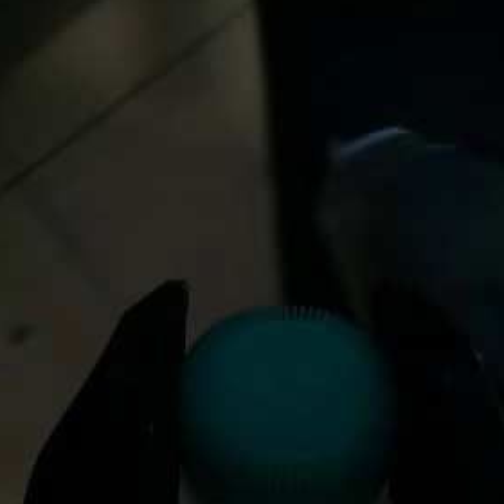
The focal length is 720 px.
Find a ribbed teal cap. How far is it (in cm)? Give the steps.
Location: (287, 395)
Opposite edges: (182, 428), (391, 428)
Span in pixels = 391 − 182 = 209 px
True span ≈ 2.4 cm
Distance = focal length × true span ÷ span in pixels = 720 × 2.4 ÷ 209 = 8.3 cm
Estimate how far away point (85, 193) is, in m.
0.63
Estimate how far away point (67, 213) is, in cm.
63.8
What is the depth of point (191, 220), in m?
0.63
